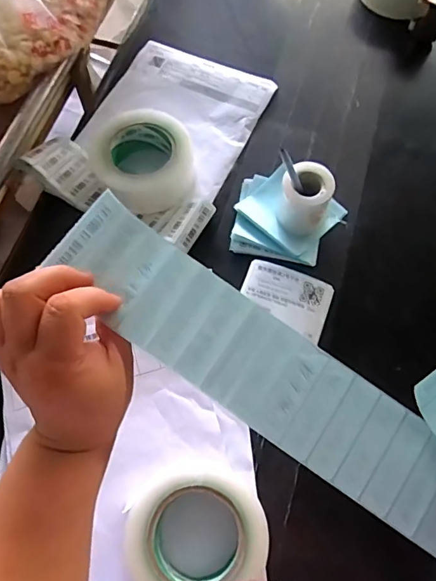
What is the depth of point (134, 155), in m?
0.544
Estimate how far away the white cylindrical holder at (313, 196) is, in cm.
53.2
